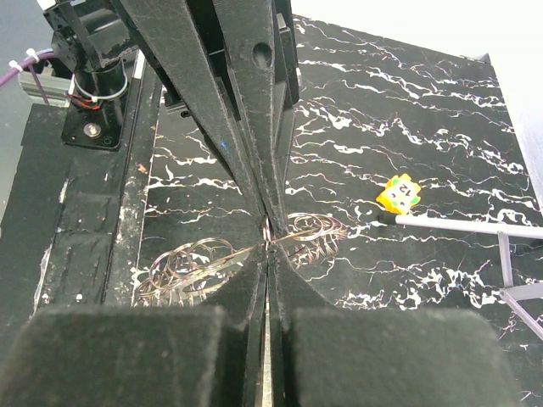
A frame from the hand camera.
The estimated depth of the spot at column 19, row 97 from the camera is 430 millimetres.
Of the spot at column 114, row 285 and the spot at column 473, row 299, the camera is closer to the spot at column 114, row 285.
Of the spot at column 41, row 101 and the spot at column 484, row 165, the more remote from the camera is the spot at column 484, row 165.
The camera is separated from the spot at column 450, row 136 by 631 millimetres.
The spot at column 284, row 104 sits 176 millimetres from the camera.
